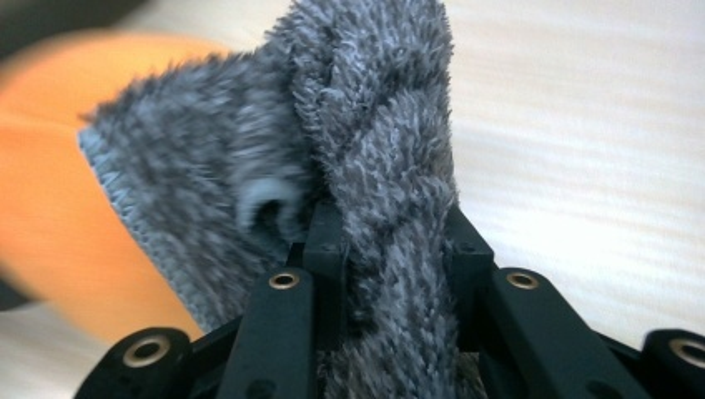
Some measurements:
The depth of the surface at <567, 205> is 0.186 meters.
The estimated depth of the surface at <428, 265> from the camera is 0.075 meters.
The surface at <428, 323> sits 0.072 meters from the camera.
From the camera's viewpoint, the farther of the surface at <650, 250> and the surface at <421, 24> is the surface at <650, 250>.
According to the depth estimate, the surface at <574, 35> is 0.251 meters from the camera.
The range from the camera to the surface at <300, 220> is 0.094 meters.
